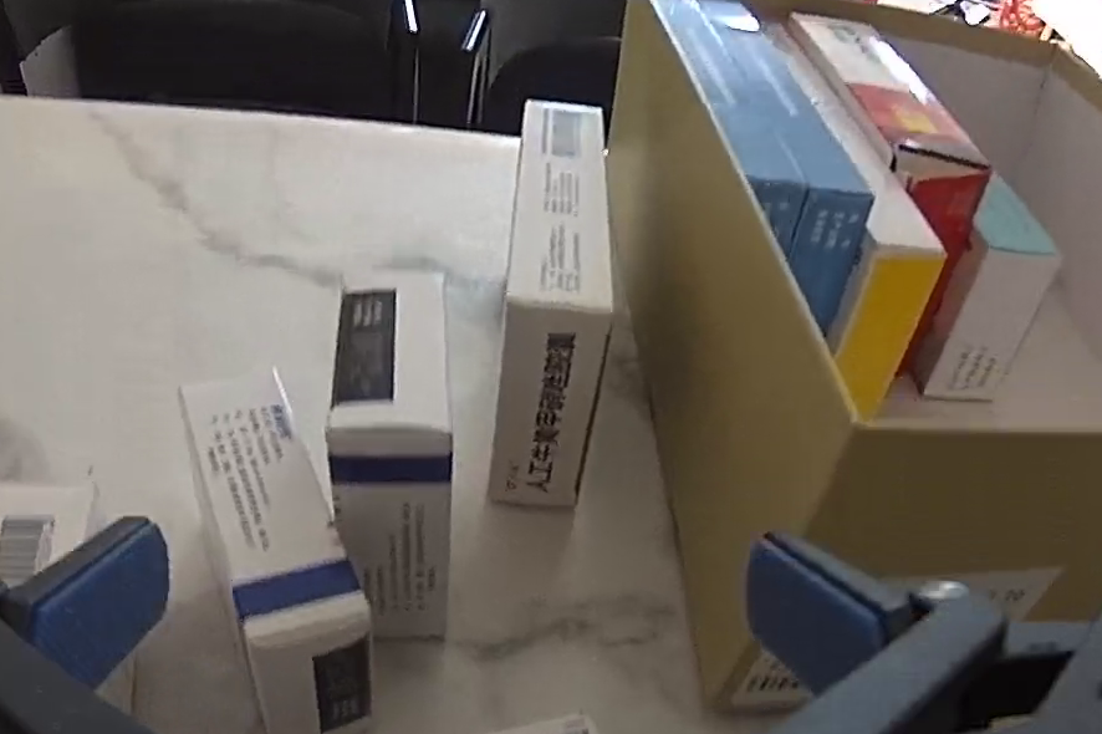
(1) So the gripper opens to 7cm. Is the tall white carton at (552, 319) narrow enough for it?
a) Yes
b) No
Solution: a) Yes
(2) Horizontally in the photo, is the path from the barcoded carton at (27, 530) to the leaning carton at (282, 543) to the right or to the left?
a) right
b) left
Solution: a) right
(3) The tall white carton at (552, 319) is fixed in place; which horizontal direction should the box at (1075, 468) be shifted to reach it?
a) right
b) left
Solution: b) left
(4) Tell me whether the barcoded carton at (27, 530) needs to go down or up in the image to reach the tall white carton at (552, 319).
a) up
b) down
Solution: a) up
